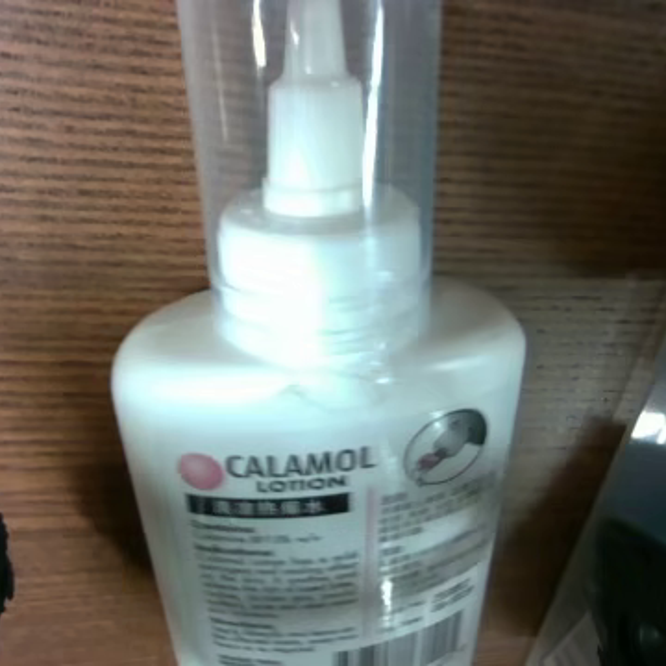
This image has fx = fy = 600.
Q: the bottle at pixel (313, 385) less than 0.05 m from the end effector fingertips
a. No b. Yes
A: b.
